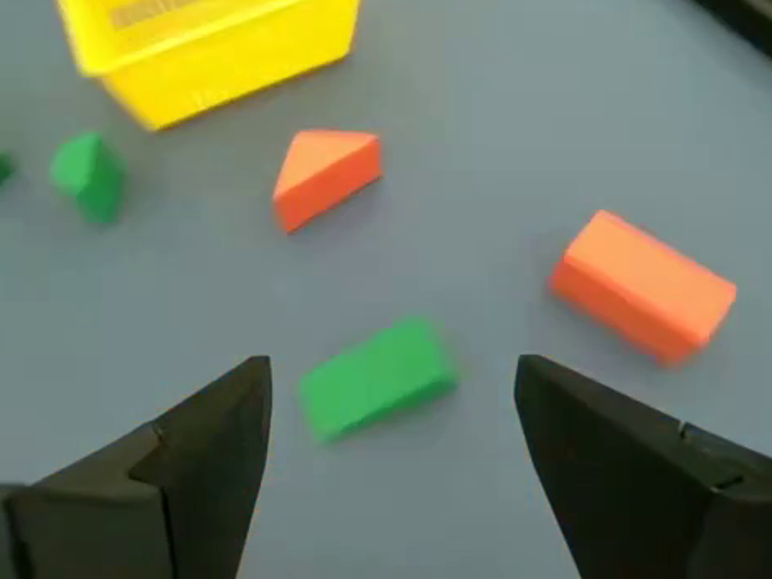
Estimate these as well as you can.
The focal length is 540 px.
Q1. Bucketing x into two bins where bin 0 is the right half, which does the salmon rectangle fall in, column 1 or column 0?
A1. column 0

Q2. Suppose the green block @ (376,376) is rotated so it points at the salmon rectangle. Does it then point right or left in the camera's view?
A2. right

